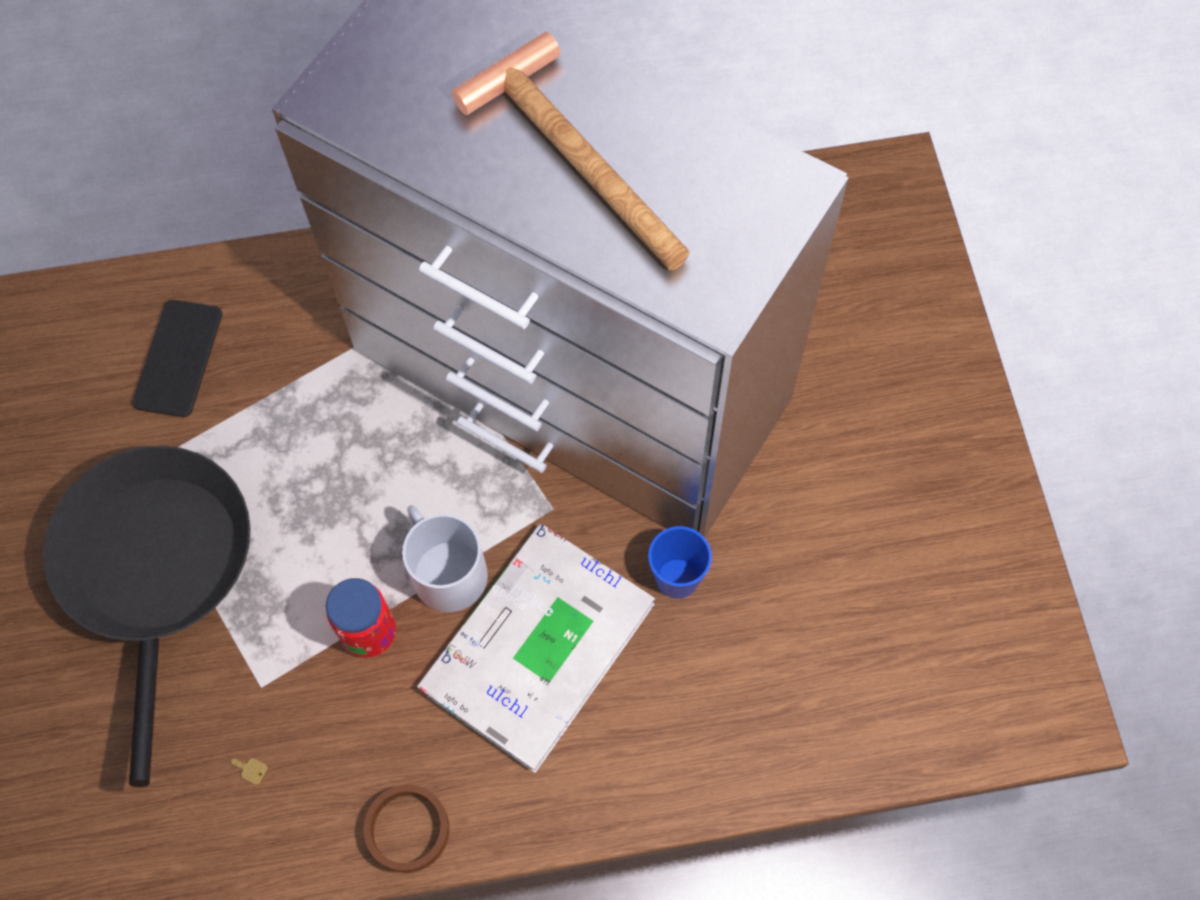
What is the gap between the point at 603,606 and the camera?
1692 mm

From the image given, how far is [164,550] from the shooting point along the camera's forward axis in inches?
68.70

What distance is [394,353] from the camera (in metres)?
1.770

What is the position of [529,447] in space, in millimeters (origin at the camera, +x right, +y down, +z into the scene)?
(-85, -3, 1780)

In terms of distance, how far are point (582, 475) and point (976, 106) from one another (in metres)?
1.467

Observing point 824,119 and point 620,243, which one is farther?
point 824,119

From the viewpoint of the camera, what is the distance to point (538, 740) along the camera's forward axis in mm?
1633

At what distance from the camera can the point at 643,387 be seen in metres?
1.437

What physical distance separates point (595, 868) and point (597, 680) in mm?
712

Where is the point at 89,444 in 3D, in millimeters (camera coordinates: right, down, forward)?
(-626, -7, 1805)

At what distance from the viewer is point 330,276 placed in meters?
1.671

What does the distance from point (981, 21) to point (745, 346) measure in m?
1.841

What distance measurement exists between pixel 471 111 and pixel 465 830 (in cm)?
77.2

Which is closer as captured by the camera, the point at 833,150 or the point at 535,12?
the point at 833,150

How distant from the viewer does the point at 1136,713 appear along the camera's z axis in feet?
7.731

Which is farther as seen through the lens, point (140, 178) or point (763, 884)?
point (140, 178)

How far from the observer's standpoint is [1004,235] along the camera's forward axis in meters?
2.706

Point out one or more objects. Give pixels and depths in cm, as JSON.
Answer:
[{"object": "mug", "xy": [444, 561], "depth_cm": 173.5}]
